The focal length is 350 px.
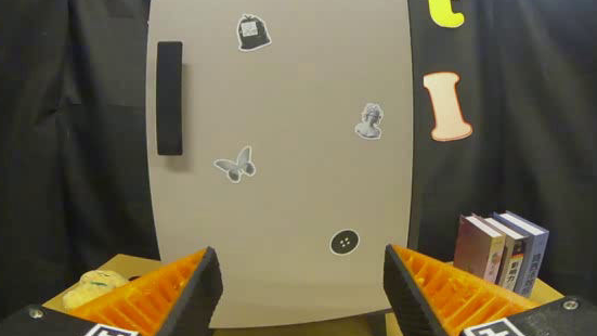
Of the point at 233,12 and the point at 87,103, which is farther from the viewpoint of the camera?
the point at 87,103

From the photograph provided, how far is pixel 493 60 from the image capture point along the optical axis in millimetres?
1286

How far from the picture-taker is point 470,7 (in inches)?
51.40

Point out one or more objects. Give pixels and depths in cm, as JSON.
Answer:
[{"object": "closed cabinet door", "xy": [283, 101], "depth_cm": 40.6}]

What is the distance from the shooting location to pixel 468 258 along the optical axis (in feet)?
2.211

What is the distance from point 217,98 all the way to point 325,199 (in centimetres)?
19.2

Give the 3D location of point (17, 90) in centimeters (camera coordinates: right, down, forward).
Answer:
(-86.1, -21.5, 81.3)

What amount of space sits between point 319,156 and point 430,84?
106.0cm

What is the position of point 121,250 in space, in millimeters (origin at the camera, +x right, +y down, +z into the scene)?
(-574, 339, 1050)

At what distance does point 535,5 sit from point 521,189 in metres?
0.820

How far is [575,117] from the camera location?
2.959 ft

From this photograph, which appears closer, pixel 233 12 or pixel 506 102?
pixel 233 12

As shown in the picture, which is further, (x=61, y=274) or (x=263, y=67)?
(x=61, y=274)

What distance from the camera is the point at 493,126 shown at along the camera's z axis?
1280mm

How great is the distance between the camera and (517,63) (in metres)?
1.171

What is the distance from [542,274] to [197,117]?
123.4 centimetres

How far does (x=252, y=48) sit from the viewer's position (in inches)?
15.18

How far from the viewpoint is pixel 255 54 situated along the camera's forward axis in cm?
38.8
